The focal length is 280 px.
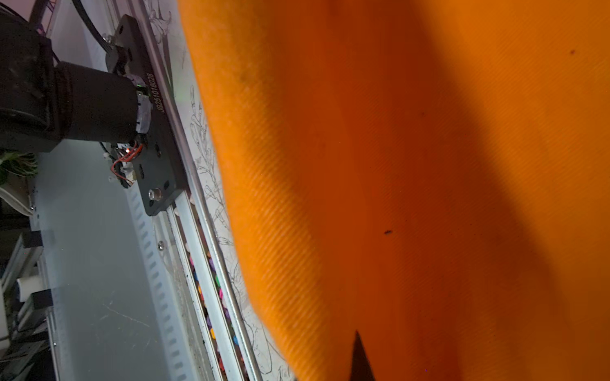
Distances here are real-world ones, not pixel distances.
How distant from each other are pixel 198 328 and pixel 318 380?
243 mm

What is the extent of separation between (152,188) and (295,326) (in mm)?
280

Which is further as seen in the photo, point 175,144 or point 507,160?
point 175,144

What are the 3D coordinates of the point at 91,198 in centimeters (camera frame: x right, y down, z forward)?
(-30.8, 1.2, 43.6)

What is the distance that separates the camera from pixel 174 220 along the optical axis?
0.972 feet

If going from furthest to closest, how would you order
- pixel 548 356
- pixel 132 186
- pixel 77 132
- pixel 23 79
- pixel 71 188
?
pixel 71 188, pixel 132 186, pixel 77 132, pixel 23 79, pixel 548 356

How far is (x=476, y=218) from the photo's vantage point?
105 millimetres

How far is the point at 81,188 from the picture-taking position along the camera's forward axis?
460 millimetres

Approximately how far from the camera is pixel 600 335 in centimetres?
8.2

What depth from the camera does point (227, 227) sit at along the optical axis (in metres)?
0.241

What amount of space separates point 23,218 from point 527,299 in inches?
37.02

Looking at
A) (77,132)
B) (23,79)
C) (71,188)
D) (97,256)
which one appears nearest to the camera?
(23,79)

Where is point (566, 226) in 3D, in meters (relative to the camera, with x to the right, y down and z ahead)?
(0.091, 0.012, 0.086)

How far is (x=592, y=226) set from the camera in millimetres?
82

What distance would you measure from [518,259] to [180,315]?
29.6 cm

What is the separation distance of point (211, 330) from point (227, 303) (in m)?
0.043

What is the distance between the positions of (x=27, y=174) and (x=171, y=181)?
1.962ft

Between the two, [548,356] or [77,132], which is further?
[77,132]

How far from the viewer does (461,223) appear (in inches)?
4.28

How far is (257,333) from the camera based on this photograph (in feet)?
0.723

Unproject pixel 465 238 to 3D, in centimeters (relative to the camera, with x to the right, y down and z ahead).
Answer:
(6.7, 1.8, 10.8)

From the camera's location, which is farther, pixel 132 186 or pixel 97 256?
pixel 97 256

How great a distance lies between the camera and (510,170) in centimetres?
9.6
